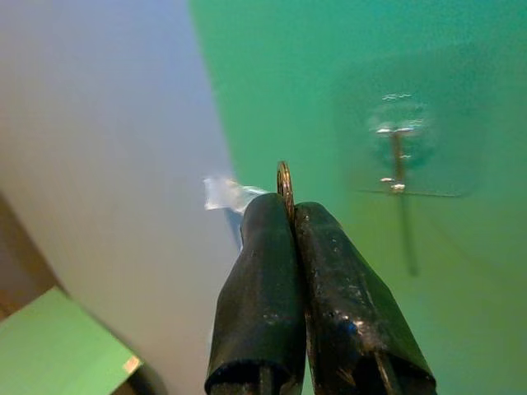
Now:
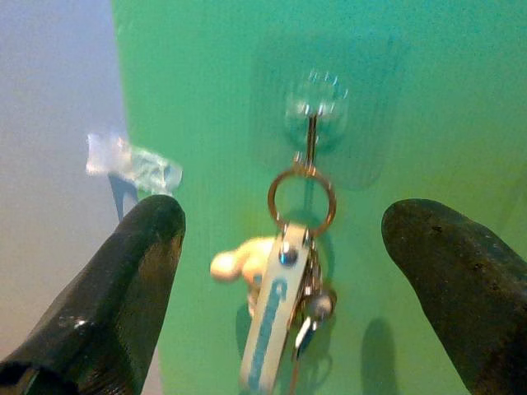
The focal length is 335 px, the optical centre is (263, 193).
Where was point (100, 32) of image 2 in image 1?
[202, 96]
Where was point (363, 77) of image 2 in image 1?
[444, 87]
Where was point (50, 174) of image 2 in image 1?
[180, 214]
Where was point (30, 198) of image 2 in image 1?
[168, 236]
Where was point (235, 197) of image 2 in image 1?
hidden
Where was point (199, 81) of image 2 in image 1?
[287, 121]
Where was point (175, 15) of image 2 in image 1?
[258, 69]
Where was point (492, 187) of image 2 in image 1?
out of view
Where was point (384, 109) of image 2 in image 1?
[474, 113]
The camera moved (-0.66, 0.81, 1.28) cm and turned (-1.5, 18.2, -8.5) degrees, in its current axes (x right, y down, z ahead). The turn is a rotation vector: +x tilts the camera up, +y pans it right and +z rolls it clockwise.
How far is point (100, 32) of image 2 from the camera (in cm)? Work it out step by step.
Same point in image 1: (202, 96)
Lens distortion: small
With the camera's turn undone = (202, 96) rotated by (1.5, -18.2, 8.5) degrees = (99, 57)
Parallax in y = 57 − 32 = 25 px
Pixels from centre = 57 − 193 = -136 px
Depth = (focal length × move down − pixels from centre × move ahead) ÷ parallax = (335 × 0.81 − (-136) × 1.28) ÷ 25 = (271.35 − (-174.08)) ÷ 25 = 445.43 ÷ 25 = 17.8 cm
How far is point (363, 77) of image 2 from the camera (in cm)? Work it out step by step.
Same point in image 1: (444, 87)
Lens distortion: small
With the camera's turn undone = (444, 87) rotated by (1.5, -18.2, 8.5) degrees = (337, 107)
Parallax in y = 107 − 77 = 30 px
Pixels from centre = 107 − 193 = -86 px
Depth = (focal length × move down − pixels from centre × move ahead) ÷ parallax = (335 × 0.81 − (-86) × 1.28) ÷ 30 = (271.35 − (-110.08)) ÷ 30 = 381.43 ÷ 30 = 12.7 cm
